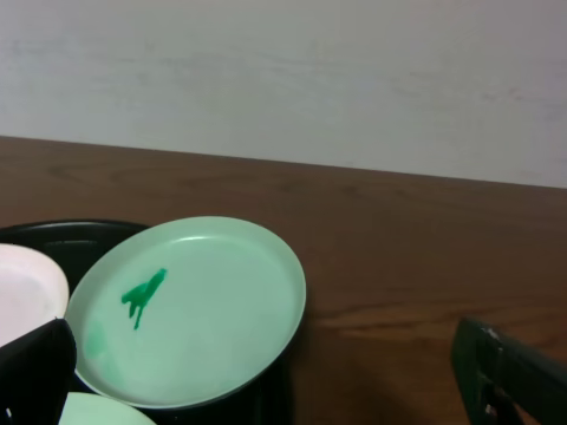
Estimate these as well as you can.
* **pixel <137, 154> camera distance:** 60 cm
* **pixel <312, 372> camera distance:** 28 cm
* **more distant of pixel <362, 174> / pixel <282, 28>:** pixel <362, 174>
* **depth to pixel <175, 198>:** 49 cm
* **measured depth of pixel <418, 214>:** 50 cm
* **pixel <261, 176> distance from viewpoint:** 56 cm
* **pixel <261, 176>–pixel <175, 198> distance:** 14 cm
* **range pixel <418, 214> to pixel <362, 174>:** 12 cm
